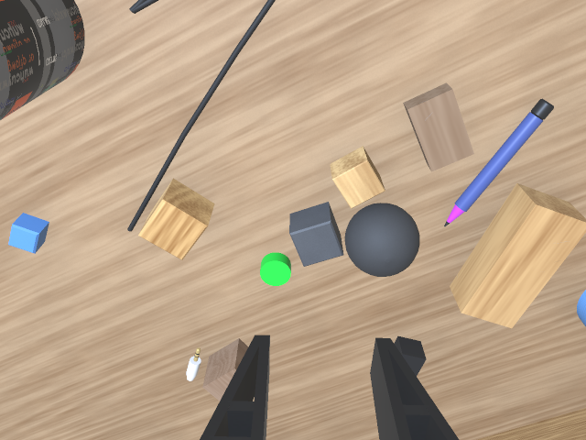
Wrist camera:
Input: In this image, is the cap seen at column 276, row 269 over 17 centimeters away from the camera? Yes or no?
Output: yes
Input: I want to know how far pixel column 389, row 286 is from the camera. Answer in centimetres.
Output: 39.0 centimeters
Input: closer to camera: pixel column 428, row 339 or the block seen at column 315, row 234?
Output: the block seen at column 315, row 234
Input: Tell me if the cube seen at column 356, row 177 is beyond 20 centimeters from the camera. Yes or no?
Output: yes
